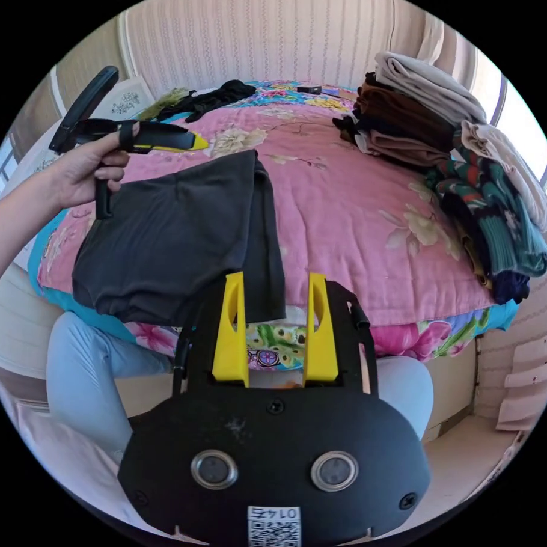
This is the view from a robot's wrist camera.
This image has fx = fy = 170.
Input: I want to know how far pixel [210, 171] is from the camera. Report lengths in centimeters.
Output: Roughly 27.2cm from the viewpoint.
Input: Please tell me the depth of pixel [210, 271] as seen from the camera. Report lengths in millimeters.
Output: Maybe 209mm.
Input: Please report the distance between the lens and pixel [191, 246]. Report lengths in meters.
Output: Roughly 0.223m from the viewpoint.
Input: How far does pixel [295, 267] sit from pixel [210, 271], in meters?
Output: 0.109m
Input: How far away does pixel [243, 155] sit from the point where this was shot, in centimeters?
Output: Roughly 26.6cm from the viewpoint.
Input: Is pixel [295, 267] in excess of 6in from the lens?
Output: Yes
